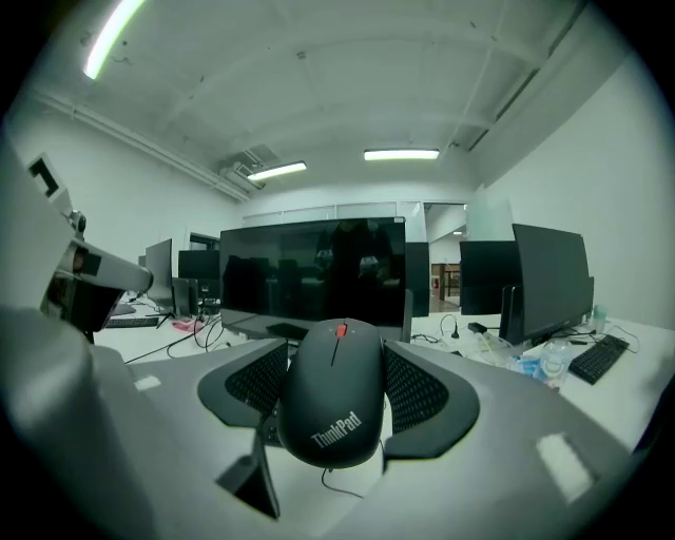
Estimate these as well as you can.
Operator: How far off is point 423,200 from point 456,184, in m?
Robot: 0.849 m
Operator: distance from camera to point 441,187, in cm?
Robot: 258.7 cm
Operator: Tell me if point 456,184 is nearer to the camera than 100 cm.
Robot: Nope
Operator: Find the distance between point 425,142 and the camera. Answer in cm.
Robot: 247.0 cm
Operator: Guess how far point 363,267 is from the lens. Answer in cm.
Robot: 38.9 cm
